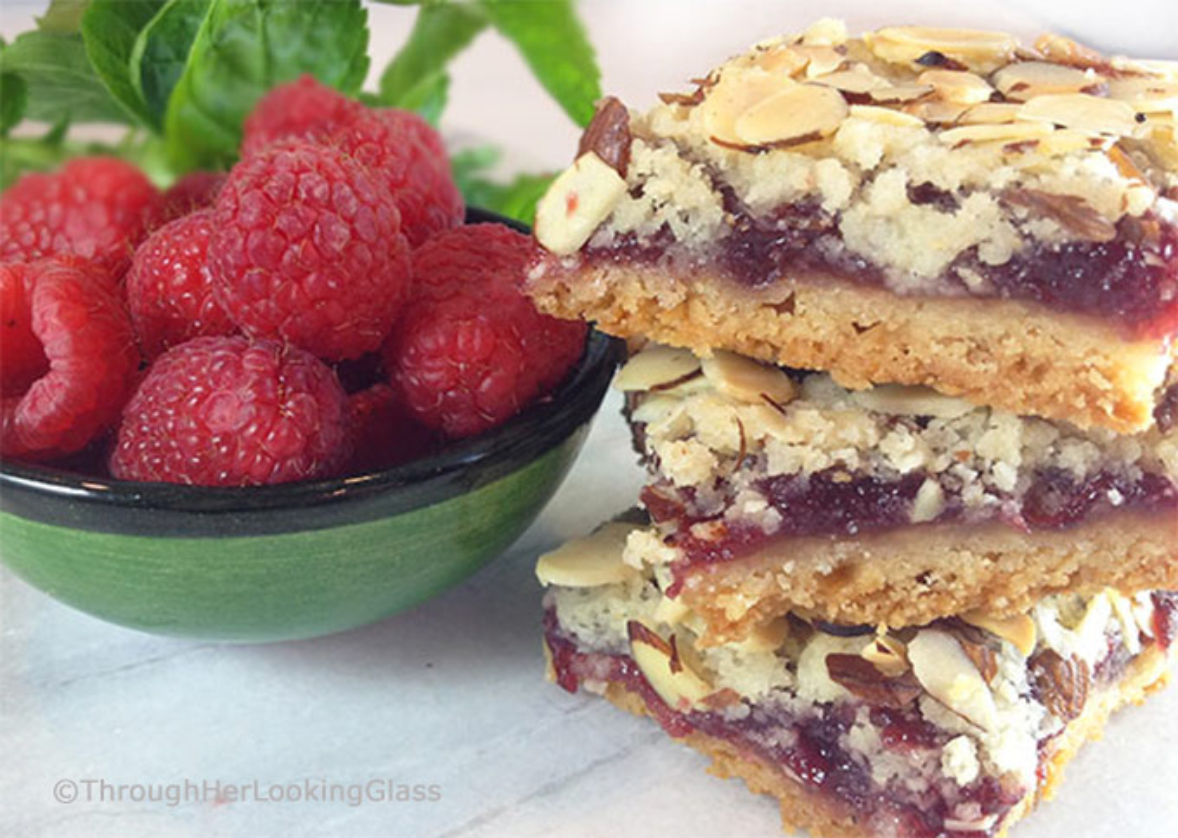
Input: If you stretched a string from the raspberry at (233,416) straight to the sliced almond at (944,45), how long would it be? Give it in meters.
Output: 0.077
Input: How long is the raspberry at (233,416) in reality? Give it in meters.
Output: 0.021
